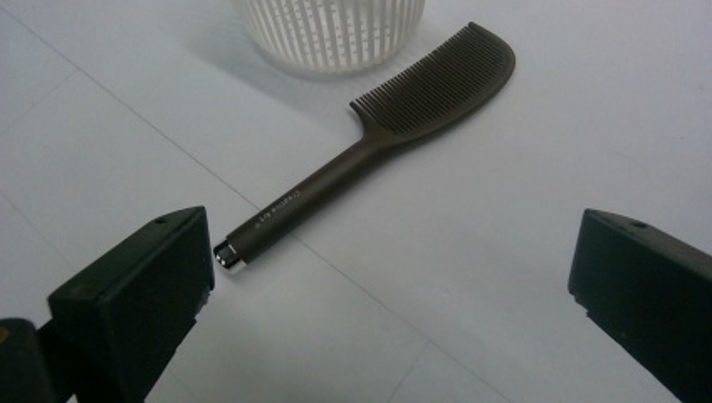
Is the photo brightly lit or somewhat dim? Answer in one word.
Dim
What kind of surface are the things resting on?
A white surface with thin lines
distance the comb at 378,133 and pixel 293,54
7.4 cm
How far away does the comb at 378,133 sit from the point where this was shot?
20.7 cm
How far is pixel 212,140 from pixel 659,326?
22.8 cm
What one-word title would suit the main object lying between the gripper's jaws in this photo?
Comb
